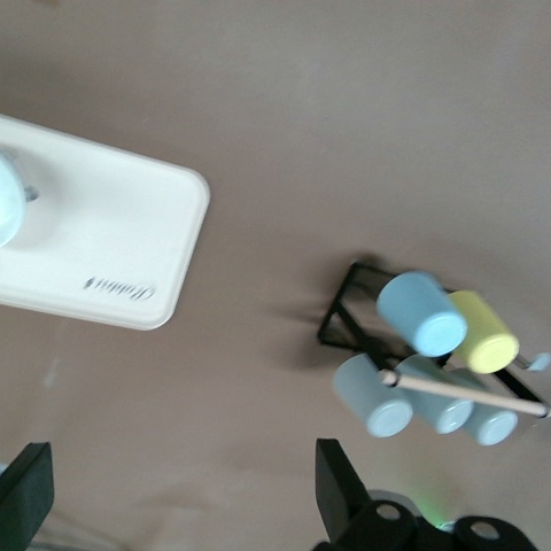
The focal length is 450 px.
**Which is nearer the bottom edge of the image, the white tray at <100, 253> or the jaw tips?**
the jaw tips

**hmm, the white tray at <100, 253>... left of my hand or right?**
left

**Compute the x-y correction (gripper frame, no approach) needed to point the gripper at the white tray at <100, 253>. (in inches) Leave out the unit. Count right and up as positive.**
-5.2, 2.4

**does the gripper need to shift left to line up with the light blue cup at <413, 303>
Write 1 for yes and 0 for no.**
0

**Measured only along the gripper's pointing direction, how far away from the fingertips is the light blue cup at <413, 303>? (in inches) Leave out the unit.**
13.0

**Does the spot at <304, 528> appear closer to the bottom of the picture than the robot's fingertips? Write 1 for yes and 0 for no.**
1

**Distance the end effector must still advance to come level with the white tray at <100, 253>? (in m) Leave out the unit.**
0.389

